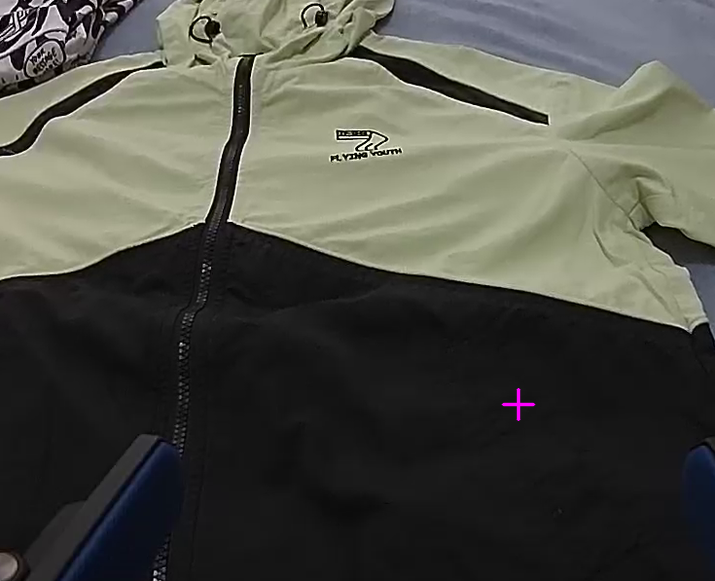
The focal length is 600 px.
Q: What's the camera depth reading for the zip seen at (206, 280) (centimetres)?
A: 35 centimeters
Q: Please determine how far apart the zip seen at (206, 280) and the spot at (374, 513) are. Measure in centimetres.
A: 17 centimeters
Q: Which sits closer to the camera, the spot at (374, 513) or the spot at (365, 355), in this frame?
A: the spot at (374, 513)
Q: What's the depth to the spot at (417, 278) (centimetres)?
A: 33 centimeters
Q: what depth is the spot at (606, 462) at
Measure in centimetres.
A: 24 centimeters
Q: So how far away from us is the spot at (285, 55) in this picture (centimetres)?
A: 50 centimeters
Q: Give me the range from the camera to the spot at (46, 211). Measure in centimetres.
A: 39 centimeters
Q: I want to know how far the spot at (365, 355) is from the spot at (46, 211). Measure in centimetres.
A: 27 centimeters
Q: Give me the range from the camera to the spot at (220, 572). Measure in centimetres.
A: 22 centimeters
